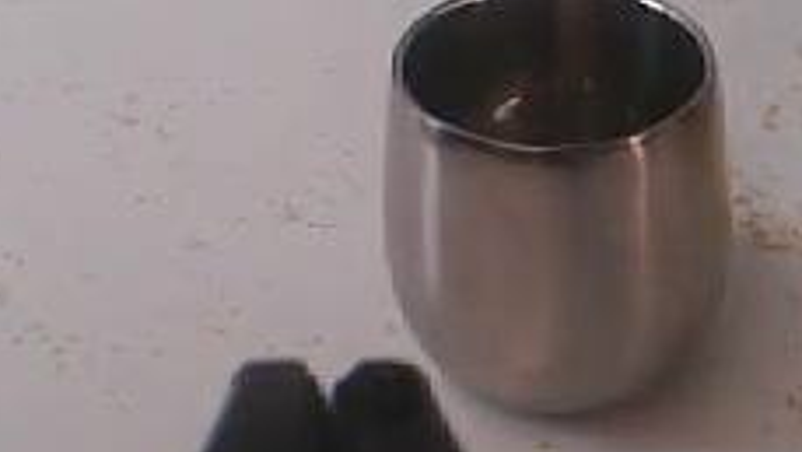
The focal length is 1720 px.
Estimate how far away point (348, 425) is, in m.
0.105
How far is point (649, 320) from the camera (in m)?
0.352
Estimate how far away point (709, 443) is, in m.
0.360
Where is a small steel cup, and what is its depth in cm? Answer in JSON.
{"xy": [492, 106], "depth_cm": 38.8}
